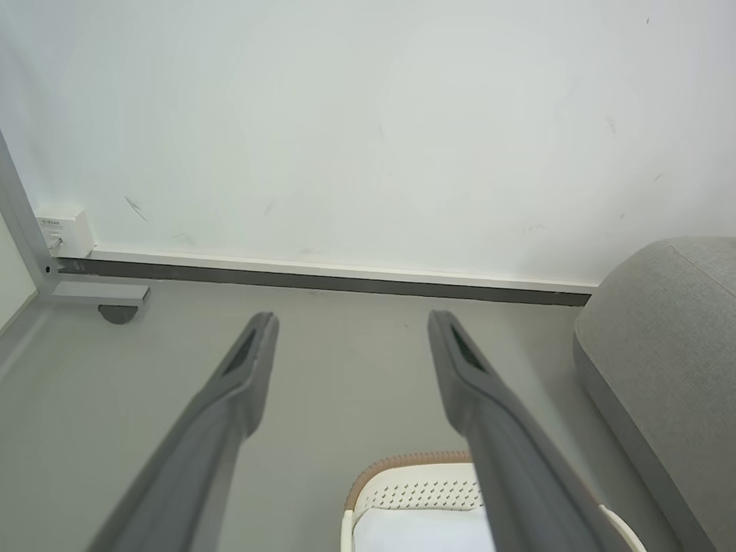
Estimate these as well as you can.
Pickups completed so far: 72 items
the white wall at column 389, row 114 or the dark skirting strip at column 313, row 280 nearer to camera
white wall
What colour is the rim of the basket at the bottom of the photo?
The far rim of the basket is brown.
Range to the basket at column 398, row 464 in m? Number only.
0.415
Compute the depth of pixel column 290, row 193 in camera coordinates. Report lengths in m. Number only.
0.749
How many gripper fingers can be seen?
Two
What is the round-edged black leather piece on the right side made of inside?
The piece on the right isn't black leather; it looks like light grey fabric.
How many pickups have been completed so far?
72 items
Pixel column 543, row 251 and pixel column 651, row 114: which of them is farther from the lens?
pixel column 543, row 251
